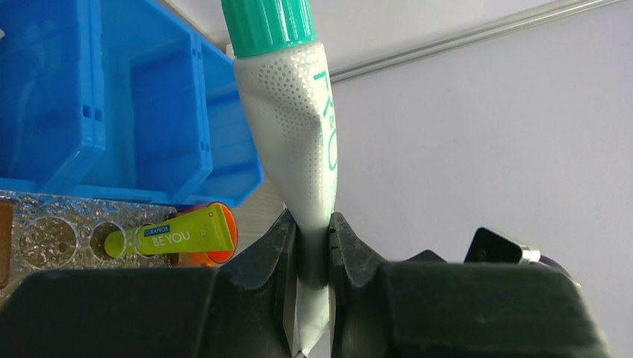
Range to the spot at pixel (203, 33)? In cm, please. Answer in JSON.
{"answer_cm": 70.0}
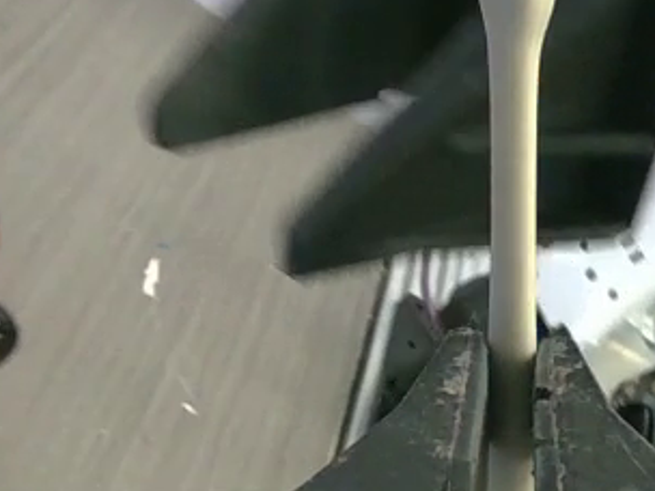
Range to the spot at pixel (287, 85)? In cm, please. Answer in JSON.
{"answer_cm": 21.5}
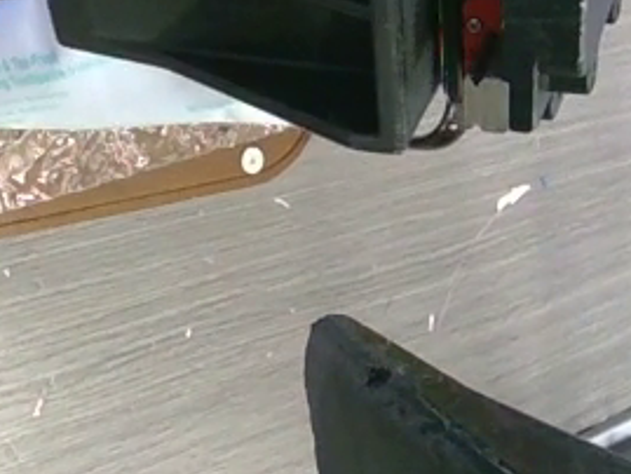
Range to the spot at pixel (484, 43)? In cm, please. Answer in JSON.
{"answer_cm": 14.8}
